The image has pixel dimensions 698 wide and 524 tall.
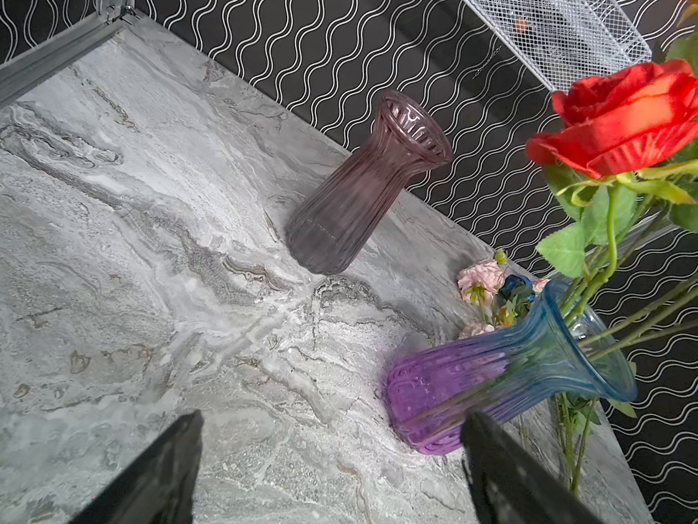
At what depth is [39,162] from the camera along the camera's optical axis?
304mm

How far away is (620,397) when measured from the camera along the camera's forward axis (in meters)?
0.252

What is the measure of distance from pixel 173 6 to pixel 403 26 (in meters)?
0.406

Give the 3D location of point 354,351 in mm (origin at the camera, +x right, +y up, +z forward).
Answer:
(5, -105, 410)

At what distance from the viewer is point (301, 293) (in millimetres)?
411

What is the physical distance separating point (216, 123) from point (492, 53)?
508mm

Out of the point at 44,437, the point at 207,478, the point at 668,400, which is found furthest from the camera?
the point at 668,400

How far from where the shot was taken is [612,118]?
17.8cm

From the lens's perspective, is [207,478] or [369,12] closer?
[207,478]

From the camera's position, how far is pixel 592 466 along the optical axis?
59.9cm

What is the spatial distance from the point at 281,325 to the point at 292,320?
1.7 centimetres

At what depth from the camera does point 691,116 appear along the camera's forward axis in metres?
0.177

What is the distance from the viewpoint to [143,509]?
66 millimetres

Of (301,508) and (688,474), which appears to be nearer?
(301,508)

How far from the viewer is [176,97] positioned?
1.527 ft

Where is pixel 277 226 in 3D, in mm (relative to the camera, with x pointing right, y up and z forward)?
(-101, 47, 448)

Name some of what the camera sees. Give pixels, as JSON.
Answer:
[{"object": "purple-and-blue glass vase", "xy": [481, 381]}]

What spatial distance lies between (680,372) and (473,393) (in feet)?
2.293
